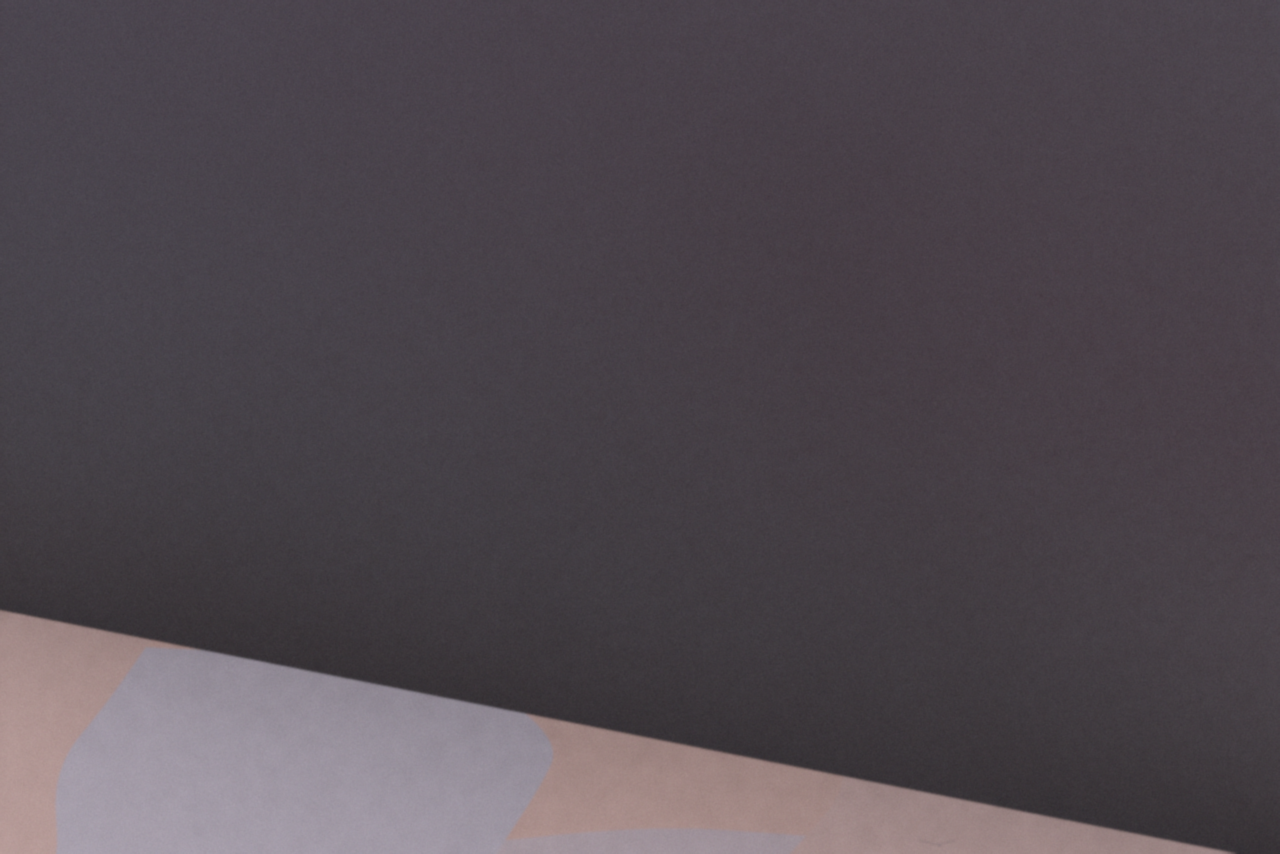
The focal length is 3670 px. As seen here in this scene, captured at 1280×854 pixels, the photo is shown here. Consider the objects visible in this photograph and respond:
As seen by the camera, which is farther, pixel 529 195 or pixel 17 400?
pixel 17 400

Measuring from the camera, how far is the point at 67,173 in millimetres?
596

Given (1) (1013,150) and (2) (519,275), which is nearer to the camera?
(1) (1013,150)

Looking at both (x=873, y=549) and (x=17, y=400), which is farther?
(x=17, y=400)

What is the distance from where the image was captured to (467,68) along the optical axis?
556mm

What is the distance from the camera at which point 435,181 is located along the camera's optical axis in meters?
0.564

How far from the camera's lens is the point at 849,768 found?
1.823 feet

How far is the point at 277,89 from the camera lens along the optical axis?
0.573 m

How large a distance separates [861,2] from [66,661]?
0.179 meters

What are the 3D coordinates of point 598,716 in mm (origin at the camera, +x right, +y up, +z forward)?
(-7, -45, 574)

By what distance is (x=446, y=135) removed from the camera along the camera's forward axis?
0.561m

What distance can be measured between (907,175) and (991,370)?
1.20 inches

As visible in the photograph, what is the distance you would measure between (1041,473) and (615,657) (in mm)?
80

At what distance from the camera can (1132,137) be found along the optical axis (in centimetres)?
50.9

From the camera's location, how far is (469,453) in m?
0.573

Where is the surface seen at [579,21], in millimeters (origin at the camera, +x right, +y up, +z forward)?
(-9, 60, 545)

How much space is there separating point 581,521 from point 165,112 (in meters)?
0.094

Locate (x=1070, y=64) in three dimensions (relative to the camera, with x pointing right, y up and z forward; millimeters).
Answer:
(60, 50, 510)

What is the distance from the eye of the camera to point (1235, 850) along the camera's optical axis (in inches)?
20.82

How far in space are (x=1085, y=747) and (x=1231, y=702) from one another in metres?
0.024

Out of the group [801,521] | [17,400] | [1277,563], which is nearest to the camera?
[1277,563]

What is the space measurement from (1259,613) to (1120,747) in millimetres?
31

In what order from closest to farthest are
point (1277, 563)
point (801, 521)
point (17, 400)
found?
point (1277, 563) < point (801, 521) < point (17, 400)
